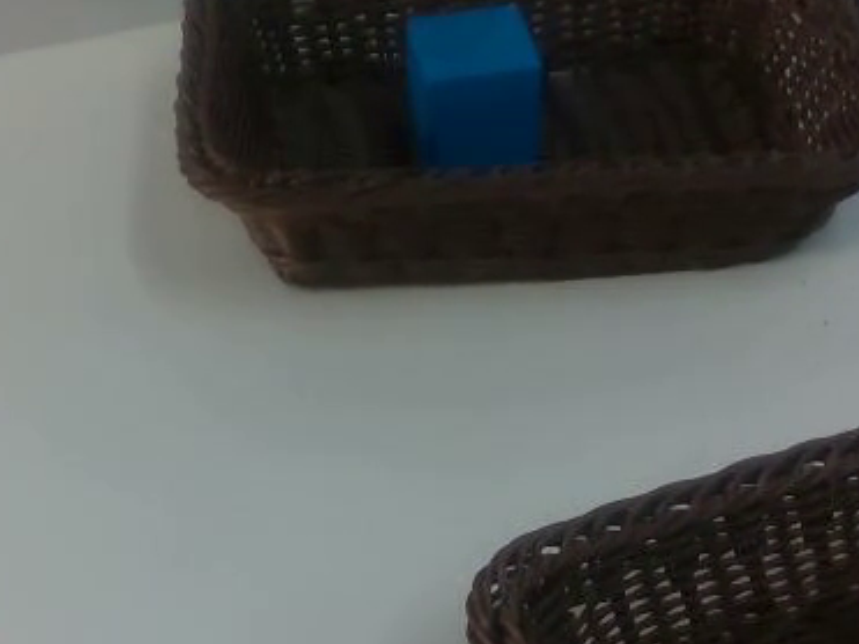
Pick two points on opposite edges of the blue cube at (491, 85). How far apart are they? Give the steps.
Real size ≈ 5.6 cm
Edges: (408, 85), (542, 85)
Size in the image = 542 − 408 = 134 px
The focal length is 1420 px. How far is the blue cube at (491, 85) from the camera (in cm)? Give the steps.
Depth = focal length × real size / size in the image = 1420 × 5.6 / 134 = 59.3 cm
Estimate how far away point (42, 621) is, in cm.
49.9
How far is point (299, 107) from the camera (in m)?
0.67
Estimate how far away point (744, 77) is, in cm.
66.2
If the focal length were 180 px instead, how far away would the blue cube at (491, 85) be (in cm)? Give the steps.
Depth = focal length × real size / size in the image = 180 × 5.6 / 134 = 7.5 cm
